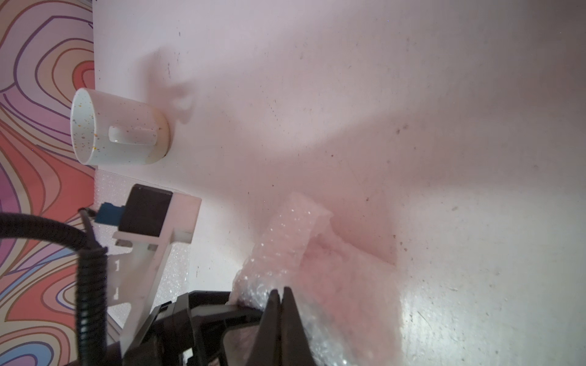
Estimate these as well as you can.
Of the spot at pixel (515,150) and the spot at pixel (249,57), the one sitting further away is the spot at pixel (249,57).
Measured in 3D, the distance from the spot at pixel (218,118) to the spot at pixel (515,150) is 27 centimetres.
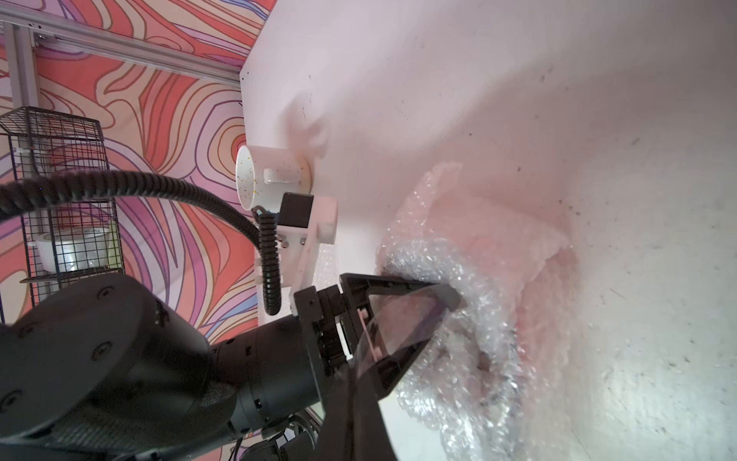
Of the spot at pixel (57,226) and the spot at pixel (633,25), the one sitting further away is the spot at pixel (57,226).
Measured in 3D, the distance from the spot at pixel (157,376) to the spot at pixel (57,226) is 52 centimetres.
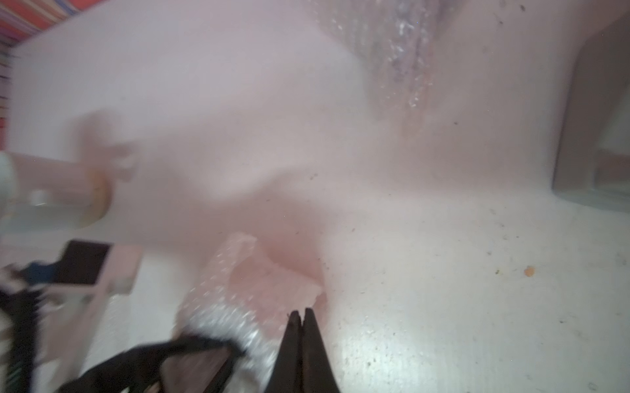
Of the spot at pixel (474,232) and the spot at pixel (166,131), the one sitting further away is the spot at pixel (166,131).
Measured in 3D, the distance from the spot at pixel (466,277) to the spot at pixel (207,120) is 31 centimetres.
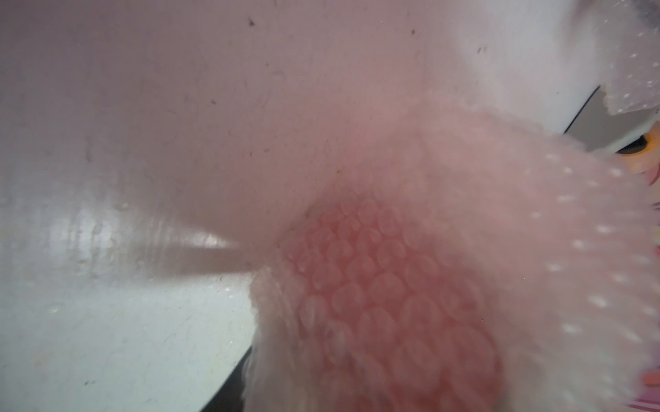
Of the spot at pixel (262,203) and the spot at pixel (195,27), the one sitting further away is the spot at pixel (262,203).
Measured in 3D, the distance from the spot at pixel (521,46) to the spot at pixel (277,159) is 16 centimetres.
